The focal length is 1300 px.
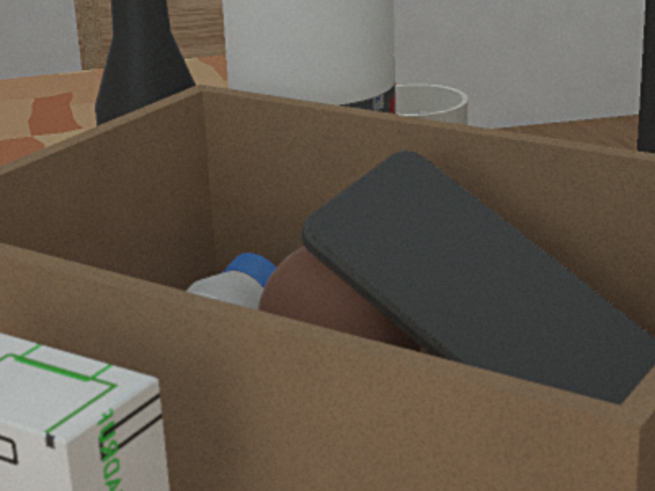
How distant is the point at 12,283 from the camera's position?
17.71 inches

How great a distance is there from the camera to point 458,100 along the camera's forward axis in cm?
81.7

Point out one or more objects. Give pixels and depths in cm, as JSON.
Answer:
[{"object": "phone", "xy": [474, 284], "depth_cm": 48.6}]

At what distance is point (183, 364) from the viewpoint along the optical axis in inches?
16.36

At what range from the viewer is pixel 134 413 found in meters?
0.35

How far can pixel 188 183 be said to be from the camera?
24.81 inches

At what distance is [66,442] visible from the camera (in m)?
0.33

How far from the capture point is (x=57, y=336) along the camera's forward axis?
0.45 m

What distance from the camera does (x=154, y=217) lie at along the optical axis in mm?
613
